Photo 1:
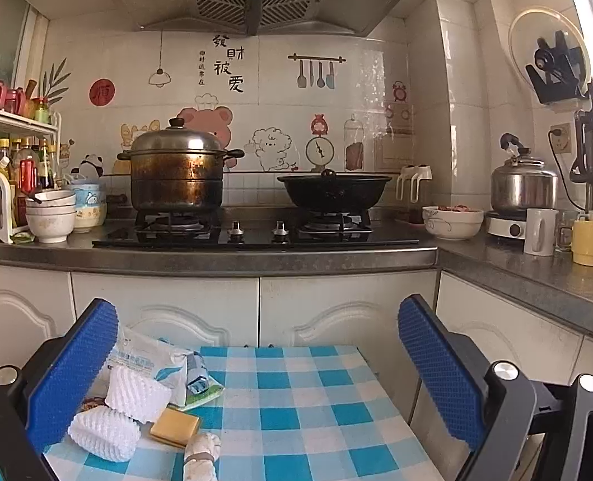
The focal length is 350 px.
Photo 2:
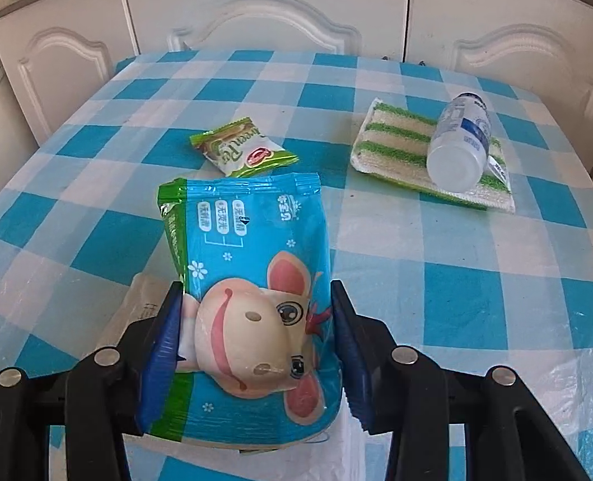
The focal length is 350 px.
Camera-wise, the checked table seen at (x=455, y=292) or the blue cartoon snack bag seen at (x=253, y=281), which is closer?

blue cartoon snack bag

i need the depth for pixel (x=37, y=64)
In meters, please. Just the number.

0.478

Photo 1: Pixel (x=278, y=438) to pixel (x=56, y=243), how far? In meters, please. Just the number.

0.602

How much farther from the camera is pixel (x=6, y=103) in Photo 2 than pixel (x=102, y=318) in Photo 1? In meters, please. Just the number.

0.491

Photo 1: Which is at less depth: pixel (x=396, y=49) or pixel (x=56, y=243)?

pixel (x=56, y=243)

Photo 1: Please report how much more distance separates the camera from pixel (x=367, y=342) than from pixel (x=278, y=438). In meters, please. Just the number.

0.330

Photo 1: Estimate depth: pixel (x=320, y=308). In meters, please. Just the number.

0.727

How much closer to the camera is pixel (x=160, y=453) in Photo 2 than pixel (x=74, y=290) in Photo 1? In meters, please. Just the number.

0.499

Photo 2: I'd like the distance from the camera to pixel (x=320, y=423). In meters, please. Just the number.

0.097

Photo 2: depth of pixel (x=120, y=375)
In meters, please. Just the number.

0.069

